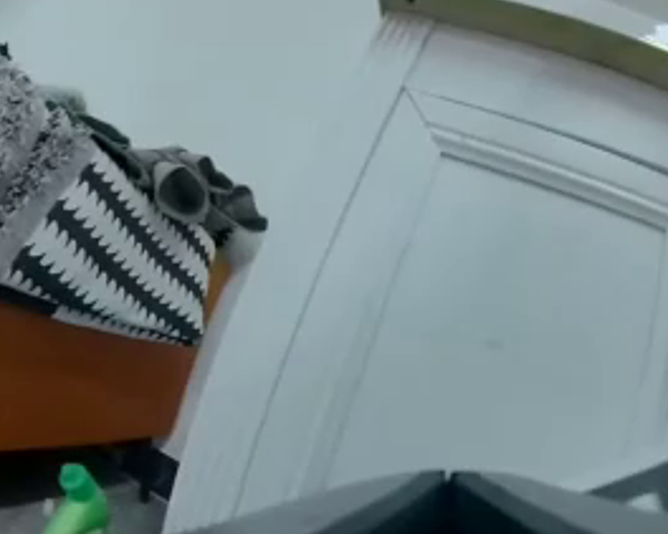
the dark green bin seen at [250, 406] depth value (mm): No dark green bin visible.
